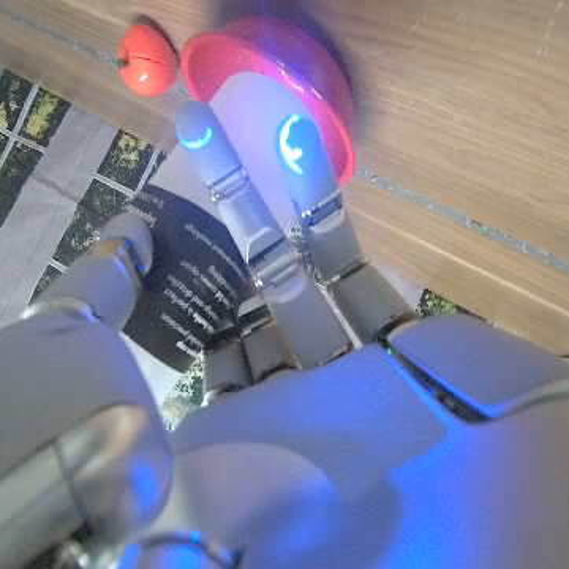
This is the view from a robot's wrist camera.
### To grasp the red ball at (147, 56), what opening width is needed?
~6 centimetres.

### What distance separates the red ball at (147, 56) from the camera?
~34 centimetres.

